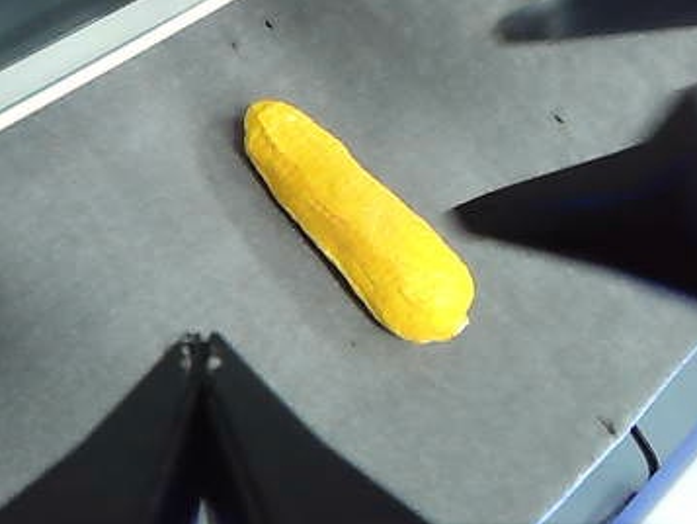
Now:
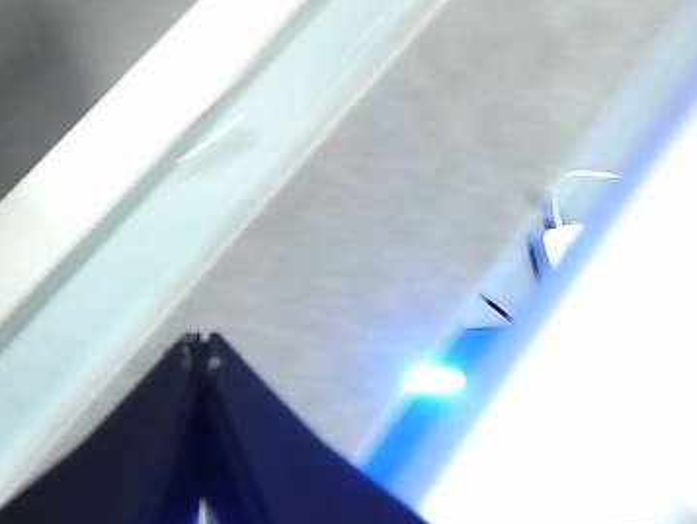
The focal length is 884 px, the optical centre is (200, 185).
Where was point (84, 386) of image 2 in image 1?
hidden
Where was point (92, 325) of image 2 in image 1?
hidden
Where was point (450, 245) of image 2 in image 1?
[535, 447]
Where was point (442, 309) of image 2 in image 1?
[528, 499]
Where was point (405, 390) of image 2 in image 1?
out of view
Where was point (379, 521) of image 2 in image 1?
on the gripper
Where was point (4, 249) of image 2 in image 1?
hidden
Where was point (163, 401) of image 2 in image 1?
on the gripper
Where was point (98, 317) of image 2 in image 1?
hidden
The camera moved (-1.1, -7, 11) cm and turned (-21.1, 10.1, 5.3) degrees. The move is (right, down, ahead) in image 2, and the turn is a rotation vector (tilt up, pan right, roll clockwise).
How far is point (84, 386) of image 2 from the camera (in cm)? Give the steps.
Same point in image 1: hidden, so can't triangulate
Estimated depth ~ 26.3 cm
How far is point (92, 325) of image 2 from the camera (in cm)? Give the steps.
Same point in image 1: hidden, so can't triangulate
Estimated depth ~ 26.6 cm
